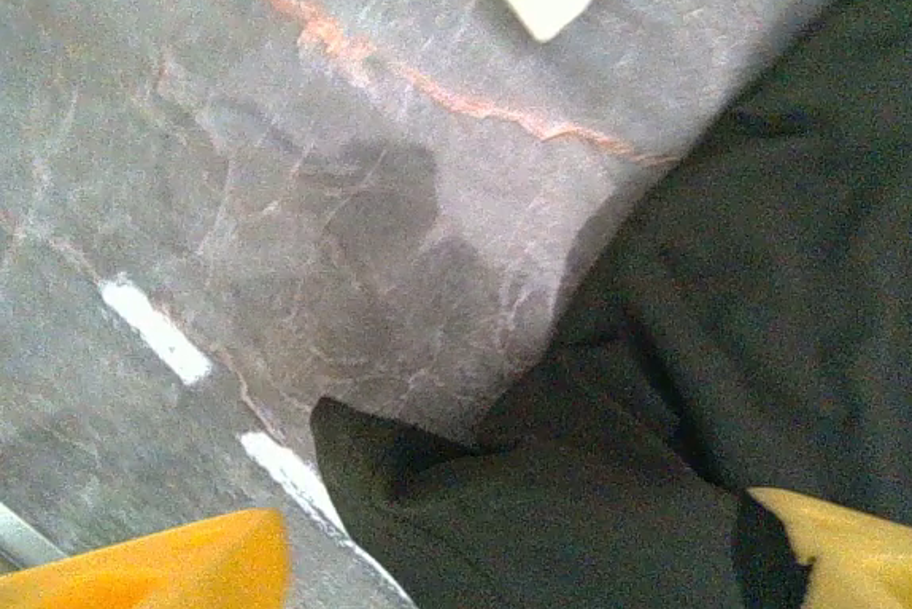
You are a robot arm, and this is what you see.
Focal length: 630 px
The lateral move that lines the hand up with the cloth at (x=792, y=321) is 7.7 cm right.
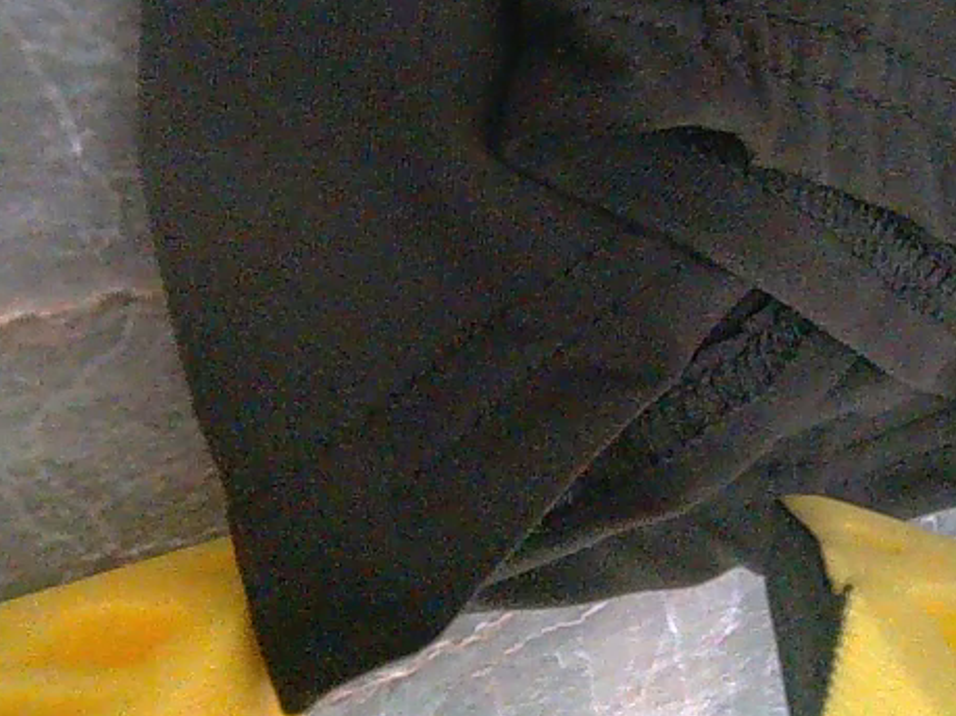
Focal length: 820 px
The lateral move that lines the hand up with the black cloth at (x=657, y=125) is 1.2 cm right.
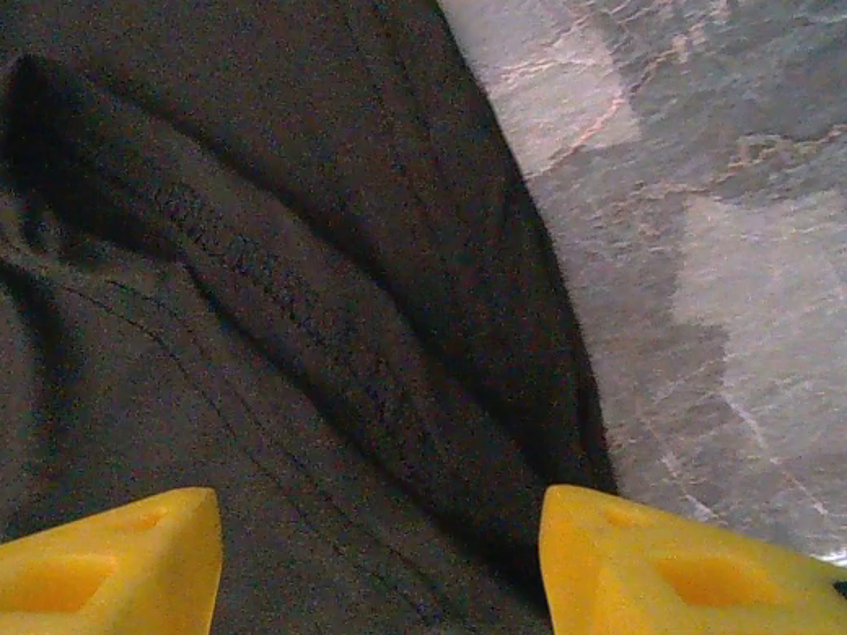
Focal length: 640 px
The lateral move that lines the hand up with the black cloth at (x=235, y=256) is 3.0 cm left.
